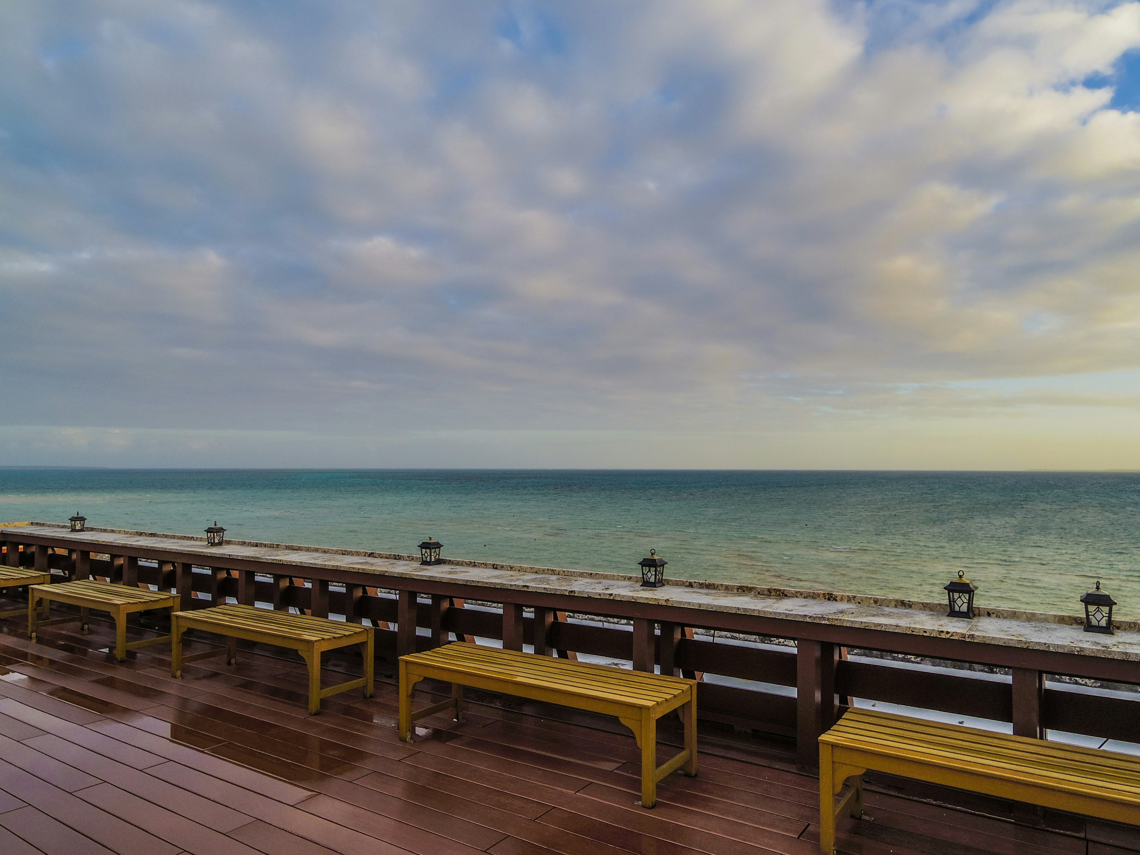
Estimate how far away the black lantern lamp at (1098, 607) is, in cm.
258.4
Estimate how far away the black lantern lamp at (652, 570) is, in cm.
365.4
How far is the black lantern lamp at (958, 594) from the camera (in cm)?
282.6
